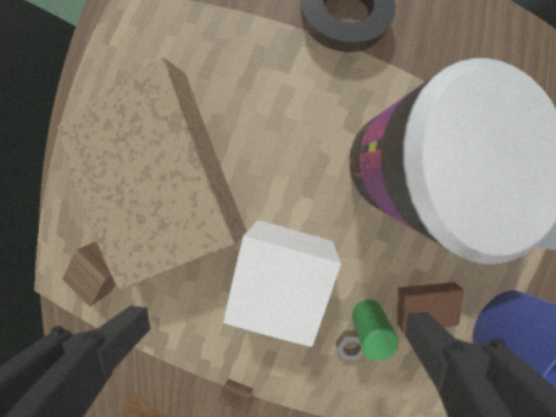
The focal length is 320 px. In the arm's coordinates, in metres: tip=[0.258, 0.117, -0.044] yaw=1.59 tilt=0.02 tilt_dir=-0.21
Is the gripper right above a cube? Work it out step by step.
Cube: pixel (282, 283)
Where the gripper would land: (282, 280)
Gap right in the picture ~ 0.000 m
Gap up in the picture ~ -0.002 m
Picture right, in the arm's axes = (cos(yaw), sin(yaw)) = (cos(1.59), sin(1.59)) = (-0.019, 1.000)
Picture up, in the arm's axes = (-sin(yaw), cos(yaw)) = (-1.000, -0.019)
Move = gap right * picture right + gap up * picture up = 0.000 * (-0.019, 1.000) + (-0.002) * (-1.000, -0.019) = (0.002, 0.000) m
New position = tip + move = (0.258, 0.117) + (0.002, 0.000) = (0.260, 0.117) m
Length of the move = sqrt(0.002**2 + 0.000**2) = 0.002 m
Lined up (within 0.02 m)? 0.002 < 0.02, so yes
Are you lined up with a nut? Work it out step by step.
Nut: pixel (349, 351)
Where the gripper would land: (282, 280)
Gap right in the picture ~ 0.046 m
Gap up in the picture ~ -0.073 m
Picture right, in the arm's axes = (cos(yaw), sin(yaw)) = (cos(1.59), sin(1.59)) = (-0.019, 1.000)
Picture up, in the arm's axes = (-sin(yaw), cos(yaw)) = (-1.000, -0.019)
Move = gap right * picture right + gap up * picture up = 0.046 * (-0.019, 1.000) + (-0.073) * (-1.000, -0.019) = (0.072, 0.047) m
New position = tip + move = (0.258, 0.117) + (0.072, 0.047) = (0.330, 0.164) m
Length of the move = sqrt(0.072**2 + 0.047**2) = 0.086 m
Lined up (within 0.02 m)? 0.086 >= 0.02, so no
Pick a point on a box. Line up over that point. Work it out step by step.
Box: pixel (150, 176)
Where the gripper would land: (282, 280)
Gap right in the picture ~ -0.074 m
Gap up in the picture ~ 0.054 m
Picture right, in the arm's axes = (cos(yaw), sin(yaw)) = (cos(1.59), sin(1.59)) = (-0.019, 1.000)
Picture up, in the arm's axes = (-sin(yaw), cos(yaw)) = (-1.000, -0.019)
Move = gap right * picture right + gap up * picture up = -0.074 * (-0.019, 1.000) + 0.054 * (-1.000, -0.019) = (-0.053, -0.075) m
New position = tip + move = (0.258, 0.117) + (-0.053, -0.075) = (0.205, 0.042) m
Length of the move = sqrt((-0.053)**2 + (-0.075)**2) = 0.092 m
Lined up already (within 0.02 m)? 0.092 >= 0.02, so no
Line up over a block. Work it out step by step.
Block: pixel (432, 301)
Where the gripper would land: (282, 280)
Gap right in the picture ~ 0.098 m
Gap up in the picture ~ -0.028 m
Picture right, in the arm's axes = (cos(yaw), sin(yaw)) = (cos(1.59), sin(1.59)) = (-0.019, 1.000)
Picture up, in the arm's axes = (-sin(yaw), cos(yaw)) = (-1.000, -0.019)
Move = gap right * picture right + gap up * picture up = 0.098 * (-0.019, 1.000) + (-0.028) * (-1.000, -0.019) = (0.026, 0.099) m
New position = tip + move = (0.258, 0.117) + (0.026, 0.099) = (0.284, 0.216) m
Length of the move = sqrt(0.026**2 + 0.099**2) = 0.102 m
Lined up already (within 0.02 m)? 0.102 >= 0.02, so no
